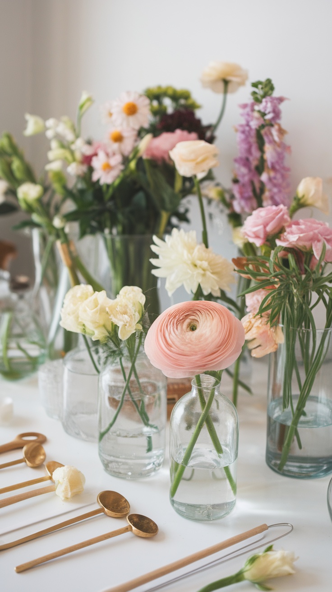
A ruler laid along the glass bud vase at 203,452 would read about one hundred twenty-one millimetres.
In camera coordinates, the gold spoon at 132,525 has a depth of six hundred ninety millimetres.
From the viewpoint of this photo, the glass bud vase at 203,452 is seven hundred twelve millimetres away.
Comparing the purple stock flower at 252,152 with the green flower stem at 191,443, the object at greater depth is the purple stock flower.
Side to side, the width of the glass bud vase at 203,452 is about fifty-five millimetres.
